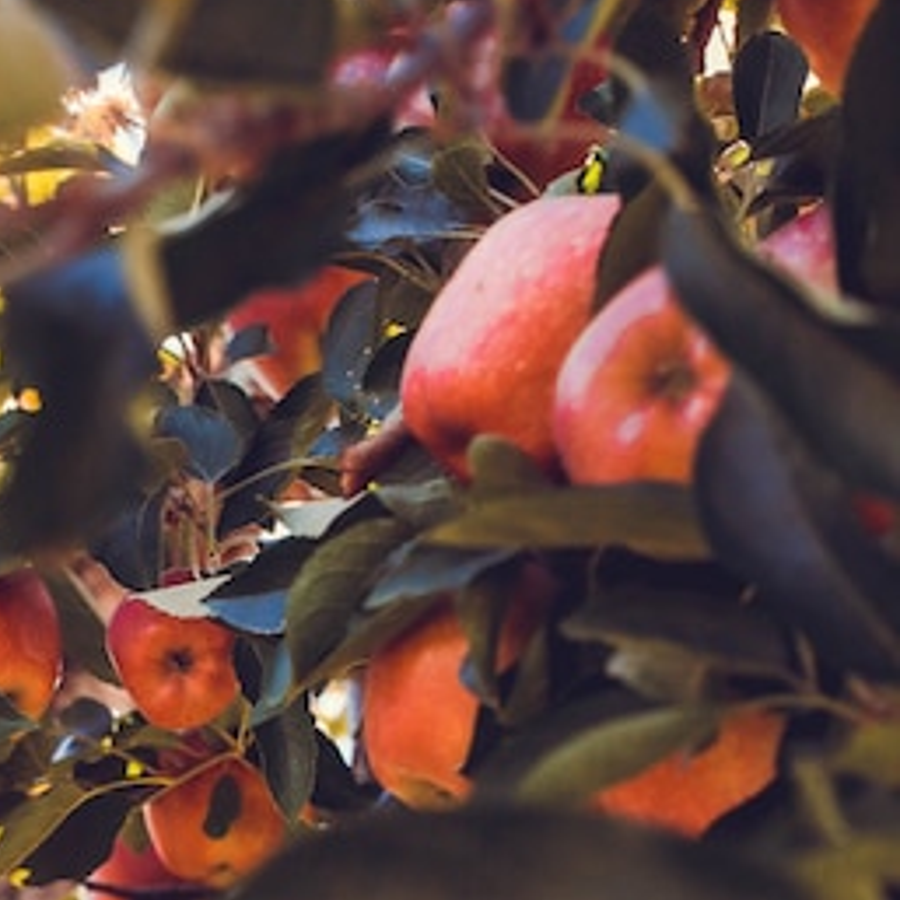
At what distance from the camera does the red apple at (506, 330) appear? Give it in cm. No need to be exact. 100
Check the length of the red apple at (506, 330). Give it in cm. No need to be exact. 8
